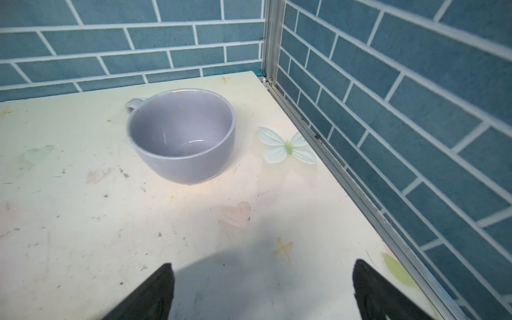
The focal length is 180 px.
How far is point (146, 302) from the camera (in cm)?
7.1
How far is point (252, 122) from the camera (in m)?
0.336
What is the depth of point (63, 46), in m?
0.316
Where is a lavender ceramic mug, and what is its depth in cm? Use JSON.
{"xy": [182, 138], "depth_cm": 26.7}
